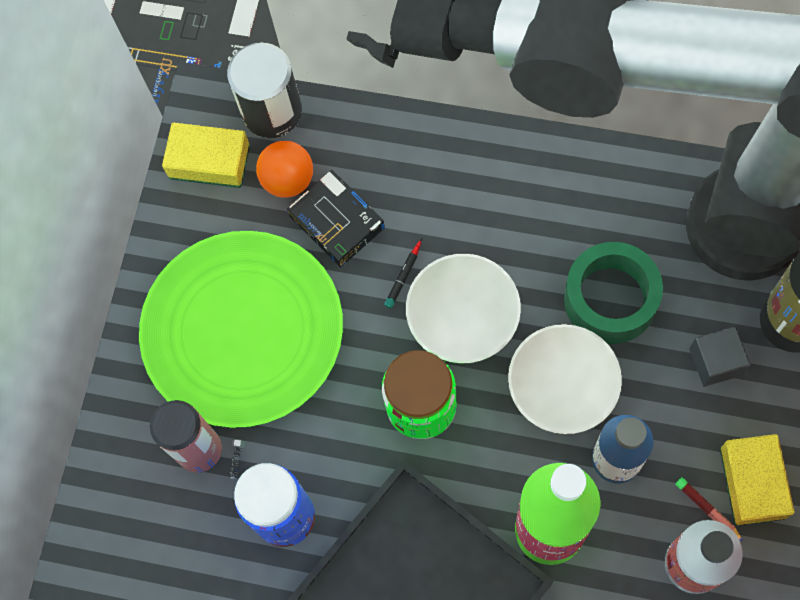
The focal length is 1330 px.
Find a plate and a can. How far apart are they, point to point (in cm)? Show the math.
Plate: at (241, 328), depth: about 153.8 cm
Can: at (265, 90), depth: about 151.2 cm
Gap in the image plane: about 27.4 cm
Depth gap = 153.8 - 151.2 = 2.6 cm
Straight-line distance = sqrt(gap in the image plane^2 + depth gap^2) = sqrt(27.4^2 + 2.6^2) = 27.5 cm
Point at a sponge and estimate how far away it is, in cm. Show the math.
Position in the image: (206, 155)
Opposite edges: (166, 150), (246, 160)
Span in pixels = sqrt((246 - 166)^2 + (160 - 150)^2) = 81 px
Physical span: about 9.6 cm
Depth = focal length * physical span / span in pixels = 1330 * 9.6 / 81 = 157.6 cm
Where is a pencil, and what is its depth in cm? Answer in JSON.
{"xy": [704, 504], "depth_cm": 144.2}
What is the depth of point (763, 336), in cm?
150.7
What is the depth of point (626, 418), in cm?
134.3
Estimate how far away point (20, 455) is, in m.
1.55
